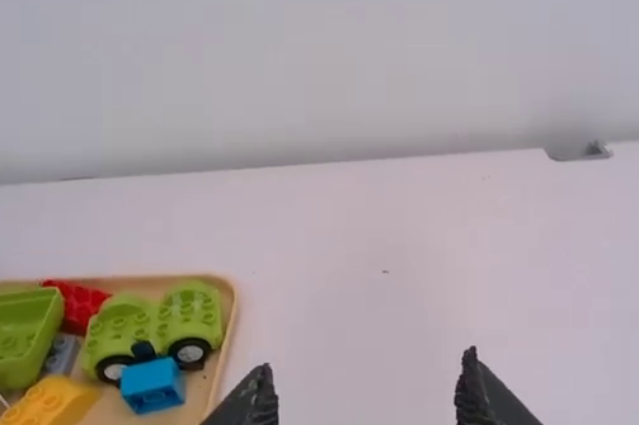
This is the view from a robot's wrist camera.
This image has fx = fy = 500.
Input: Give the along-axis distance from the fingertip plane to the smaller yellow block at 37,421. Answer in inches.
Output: 5.6 inches
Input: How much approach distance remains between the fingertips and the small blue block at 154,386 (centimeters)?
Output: 15.9 centimeters
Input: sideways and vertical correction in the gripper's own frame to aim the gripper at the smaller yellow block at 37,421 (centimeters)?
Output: left 19.5 centimeters, down 17.4 centimeters
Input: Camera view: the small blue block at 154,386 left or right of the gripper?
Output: left
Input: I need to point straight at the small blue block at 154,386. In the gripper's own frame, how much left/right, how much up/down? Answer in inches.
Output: left 5.0 inches, down 6.4 inches
